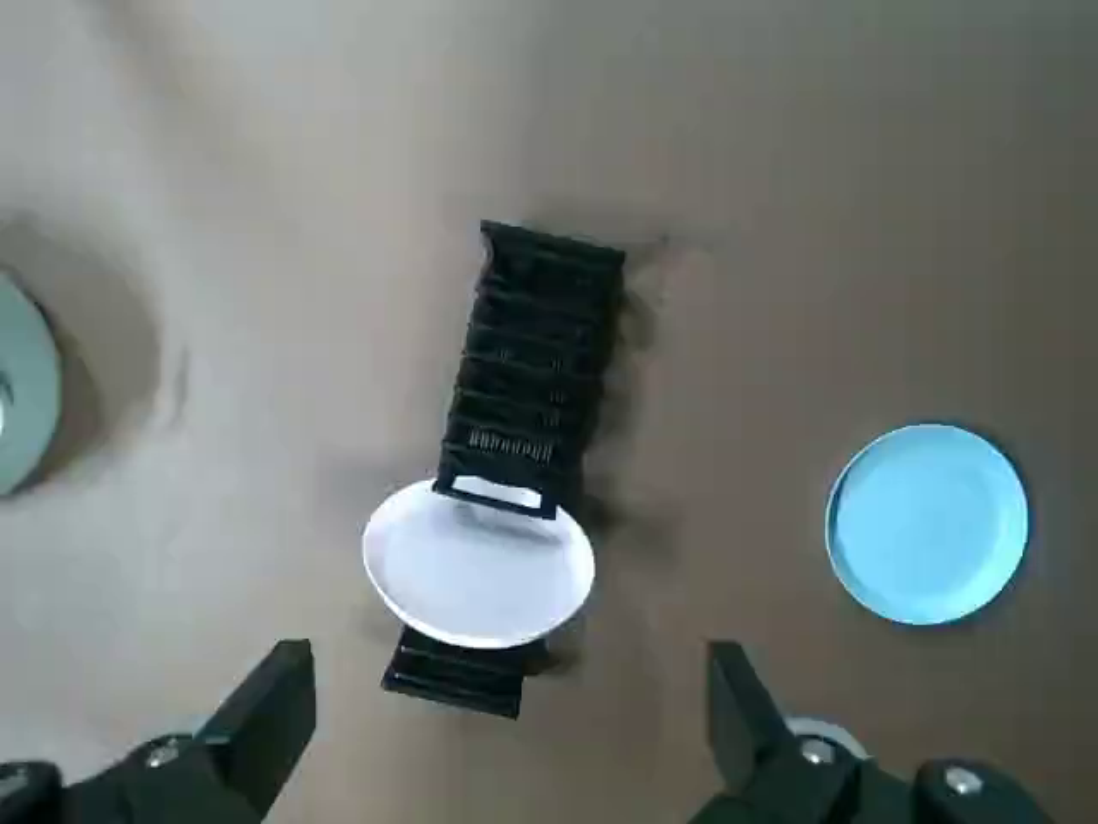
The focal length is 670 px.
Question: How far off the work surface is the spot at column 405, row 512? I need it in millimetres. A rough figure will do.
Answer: 61mm

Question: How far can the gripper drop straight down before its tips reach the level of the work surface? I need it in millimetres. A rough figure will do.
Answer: 461mm

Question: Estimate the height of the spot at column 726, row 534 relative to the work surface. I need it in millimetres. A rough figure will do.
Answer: 0mm

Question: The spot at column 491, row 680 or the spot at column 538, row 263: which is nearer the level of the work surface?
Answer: the spot at column 538, row 263

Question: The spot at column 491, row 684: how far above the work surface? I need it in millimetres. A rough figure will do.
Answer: 66mm

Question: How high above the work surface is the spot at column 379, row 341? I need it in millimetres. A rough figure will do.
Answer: 0mm

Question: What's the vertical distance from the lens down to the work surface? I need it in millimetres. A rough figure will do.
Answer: 612mm

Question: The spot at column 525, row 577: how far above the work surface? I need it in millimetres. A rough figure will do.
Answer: 81mm

